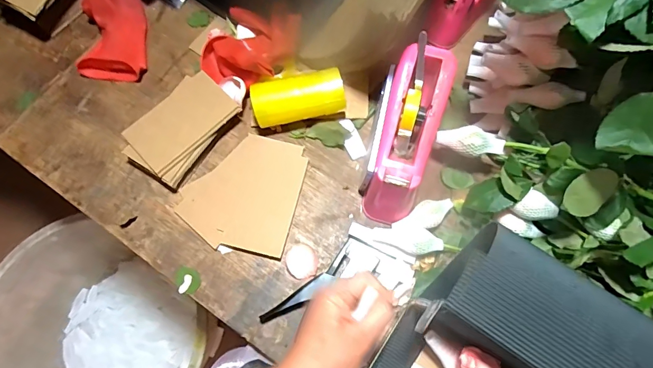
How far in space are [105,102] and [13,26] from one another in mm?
217

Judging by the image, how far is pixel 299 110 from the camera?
512 millimetres

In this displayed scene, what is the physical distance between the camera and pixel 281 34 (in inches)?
20.19

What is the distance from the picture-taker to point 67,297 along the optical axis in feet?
3.581

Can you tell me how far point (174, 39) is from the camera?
1.944 ft

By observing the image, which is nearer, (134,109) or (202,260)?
(202,260)

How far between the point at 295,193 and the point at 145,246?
206 mm

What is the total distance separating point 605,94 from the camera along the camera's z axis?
44.9 centimetres

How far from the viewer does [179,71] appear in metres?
0.586

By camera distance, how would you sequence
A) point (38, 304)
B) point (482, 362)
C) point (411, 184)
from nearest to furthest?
point (482, 362) → point (411, 184) → point (38, 304)

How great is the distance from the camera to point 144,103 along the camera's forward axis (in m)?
0.569

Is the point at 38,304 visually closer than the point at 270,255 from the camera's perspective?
No

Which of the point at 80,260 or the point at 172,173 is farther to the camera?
the point at 80,260

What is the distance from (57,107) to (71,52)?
0.099 m

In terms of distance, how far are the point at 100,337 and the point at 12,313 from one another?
0.233m

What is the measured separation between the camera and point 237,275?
49.6cm

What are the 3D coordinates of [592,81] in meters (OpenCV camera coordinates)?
(0.303, -0.117, 0.450)

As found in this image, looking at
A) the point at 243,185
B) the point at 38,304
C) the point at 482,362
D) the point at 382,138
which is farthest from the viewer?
the point at 38,304

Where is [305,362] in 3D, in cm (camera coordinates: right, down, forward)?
(-1.8, 15.1, 33.3)

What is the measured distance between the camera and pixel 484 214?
47.1 cm

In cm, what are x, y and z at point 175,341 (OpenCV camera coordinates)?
(-43.3, 45.1, 113.5)

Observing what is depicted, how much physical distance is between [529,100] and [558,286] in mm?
256

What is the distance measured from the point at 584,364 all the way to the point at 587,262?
20.5cm
